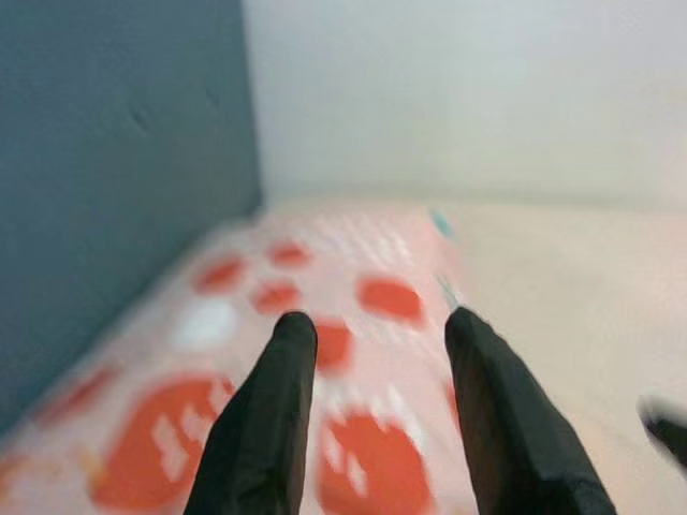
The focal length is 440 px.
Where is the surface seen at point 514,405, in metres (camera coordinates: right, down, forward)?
(0.027, 0.025, 0.071)

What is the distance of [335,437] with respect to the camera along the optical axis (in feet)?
0.854

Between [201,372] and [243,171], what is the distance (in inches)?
21.22

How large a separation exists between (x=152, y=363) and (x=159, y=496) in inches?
4.35

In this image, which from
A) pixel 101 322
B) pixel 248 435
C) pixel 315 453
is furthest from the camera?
pixel 101 322

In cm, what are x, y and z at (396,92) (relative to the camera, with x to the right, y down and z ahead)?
(9.3, -31.3, 83.7)

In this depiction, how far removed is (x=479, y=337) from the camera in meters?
0.092

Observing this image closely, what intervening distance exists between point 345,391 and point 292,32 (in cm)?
73.2

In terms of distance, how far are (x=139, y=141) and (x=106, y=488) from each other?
1.058ft

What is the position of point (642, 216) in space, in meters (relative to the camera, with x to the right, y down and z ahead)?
(0.561, -0.074, 0.825)

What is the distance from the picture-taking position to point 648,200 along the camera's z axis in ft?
2.888

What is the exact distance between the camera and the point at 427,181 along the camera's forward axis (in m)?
0.894

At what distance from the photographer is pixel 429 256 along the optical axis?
1.604 ft

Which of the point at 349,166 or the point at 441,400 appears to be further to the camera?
the point at 349,166

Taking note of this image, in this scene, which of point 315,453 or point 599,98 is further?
point 599,98

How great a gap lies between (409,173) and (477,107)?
17.8 cm

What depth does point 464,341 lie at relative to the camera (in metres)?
0.094

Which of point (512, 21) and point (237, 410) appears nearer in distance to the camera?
point (237, 410)

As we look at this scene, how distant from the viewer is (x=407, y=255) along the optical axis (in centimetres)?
47.2

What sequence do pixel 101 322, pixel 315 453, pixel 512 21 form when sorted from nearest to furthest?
pixel 315 453 → pixel 101 322 → pixel 512 21

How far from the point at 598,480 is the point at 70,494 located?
0.935ft

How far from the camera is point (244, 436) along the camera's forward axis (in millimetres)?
66

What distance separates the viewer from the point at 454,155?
2.863 feet
